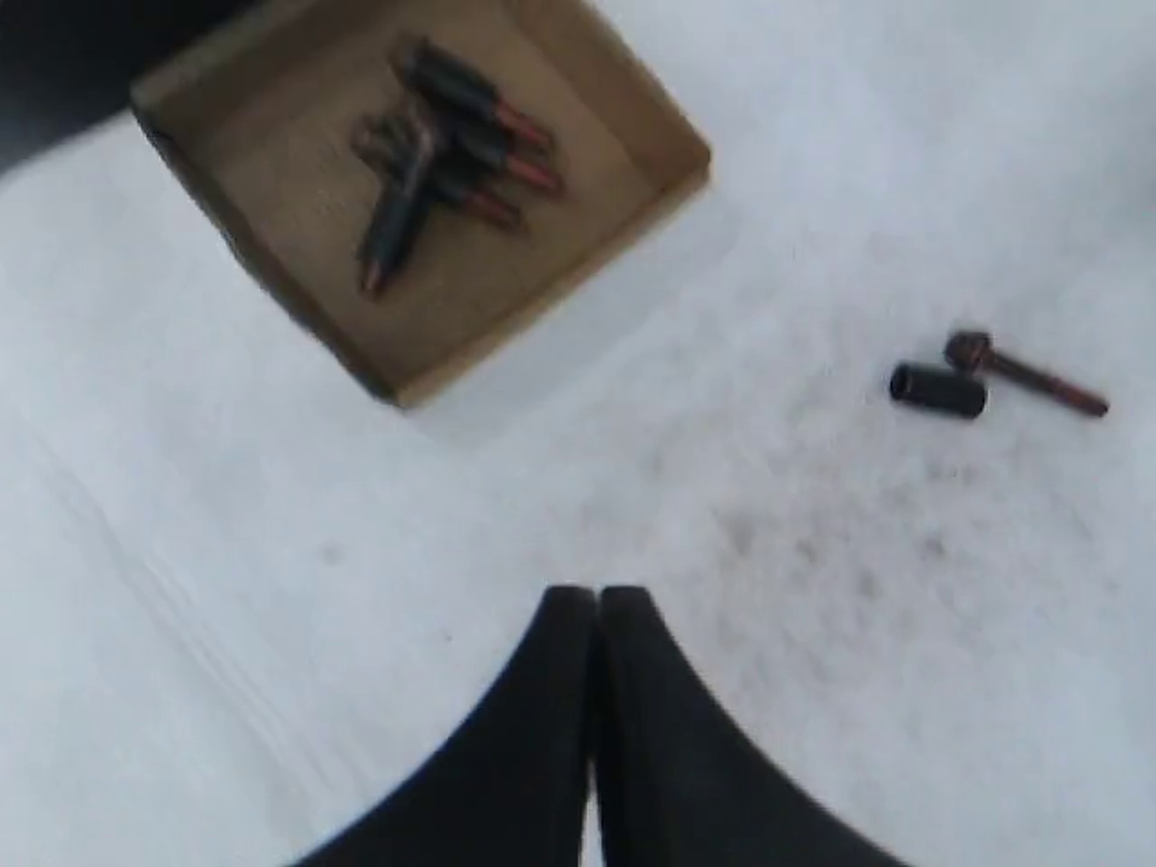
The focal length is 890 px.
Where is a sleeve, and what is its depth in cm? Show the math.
Pixel: (938, 387)
Edges: (890, 378), (987, 401)
Size in the image = √((987 − 890)² + (401 − 378)²) = 100 px
True size ≈ 4.1 cm
Distance from the camera = focal length × true size / size in the image = 890 × 4.1 / 100 = 36.5 cm
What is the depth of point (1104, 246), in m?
0.410
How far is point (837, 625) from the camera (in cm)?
36.3
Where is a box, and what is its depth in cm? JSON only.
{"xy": [273, 201], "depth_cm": 36.0}
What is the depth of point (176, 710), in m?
0.322
